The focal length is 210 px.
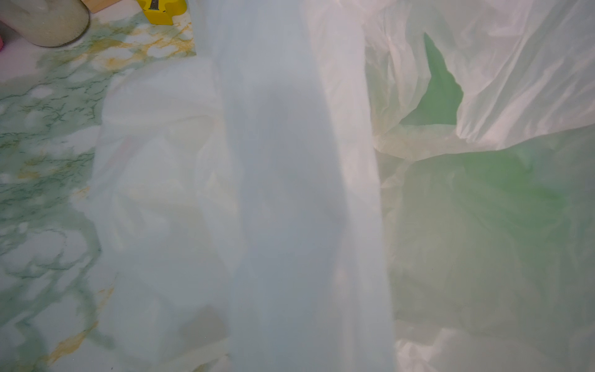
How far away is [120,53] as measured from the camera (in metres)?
0.223

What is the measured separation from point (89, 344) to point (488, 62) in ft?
0.998

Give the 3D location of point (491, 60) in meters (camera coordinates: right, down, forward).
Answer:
(0.072, -0.042, 0.081)

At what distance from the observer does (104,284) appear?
174 mm

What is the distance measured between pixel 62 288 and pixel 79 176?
8.8 centimetres

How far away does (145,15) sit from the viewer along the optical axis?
23.7 centimetres

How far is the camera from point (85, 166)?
193mm

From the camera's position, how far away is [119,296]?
17.0cm

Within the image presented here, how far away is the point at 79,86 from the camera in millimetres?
209

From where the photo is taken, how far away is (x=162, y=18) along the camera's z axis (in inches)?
9.08

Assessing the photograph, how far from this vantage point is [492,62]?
3.17 inches

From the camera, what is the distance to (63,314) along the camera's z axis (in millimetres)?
165

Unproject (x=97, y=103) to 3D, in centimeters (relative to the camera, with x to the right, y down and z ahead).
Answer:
(-21.0, -6.7, 20.7)

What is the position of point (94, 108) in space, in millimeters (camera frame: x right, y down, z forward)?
(-212, -61, 206)

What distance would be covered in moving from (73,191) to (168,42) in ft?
0.554
